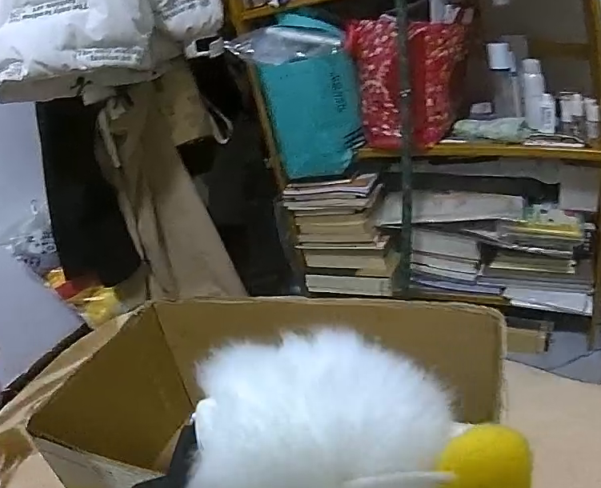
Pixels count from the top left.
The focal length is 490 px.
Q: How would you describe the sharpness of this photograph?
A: Somewhat soft and blurry.
Q: Compute the depth of the surface at column 160, row 401 in camera coordinates.
A: The estimated depth of the surface at column 160, row 401 from the camera is 13.8 inches.
Q: In this picture, how far from the camera is the wooden shelf near column 512, row 152?
A: The distance between the camera and the wooden shelf near column 512, row 152 comes out to 32.6 inches.
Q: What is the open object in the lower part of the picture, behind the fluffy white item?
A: It is an open cardboard box.
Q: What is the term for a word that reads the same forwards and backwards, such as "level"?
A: Such a word is called a palindrome.
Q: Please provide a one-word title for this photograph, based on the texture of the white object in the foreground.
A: Fluffy
